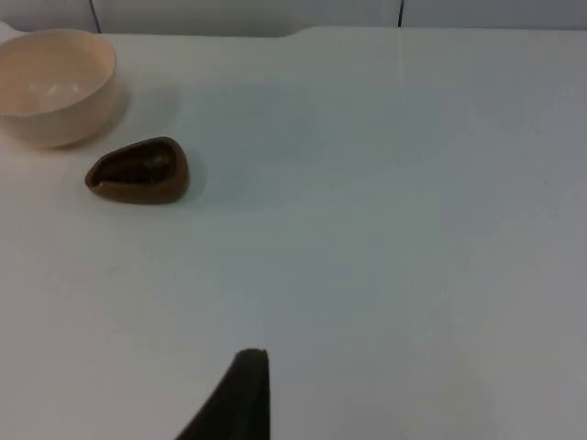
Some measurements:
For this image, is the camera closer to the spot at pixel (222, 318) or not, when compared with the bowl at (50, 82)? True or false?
true
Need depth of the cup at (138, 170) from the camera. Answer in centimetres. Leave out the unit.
53.4
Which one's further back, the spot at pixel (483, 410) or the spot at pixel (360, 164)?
spot at pixel (360, 164)
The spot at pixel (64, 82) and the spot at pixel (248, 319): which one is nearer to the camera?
spot at pixel (248, 319)
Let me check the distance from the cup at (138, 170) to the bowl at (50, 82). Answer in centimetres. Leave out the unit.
18.7
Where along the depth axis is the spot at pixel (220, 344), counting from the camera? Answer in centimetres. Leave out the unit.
43.4
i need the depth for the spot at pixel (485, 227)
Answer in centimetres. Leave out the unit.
50.5
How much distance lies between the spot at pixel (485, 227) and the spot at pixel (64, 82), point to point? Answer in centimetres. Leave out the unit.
47.4
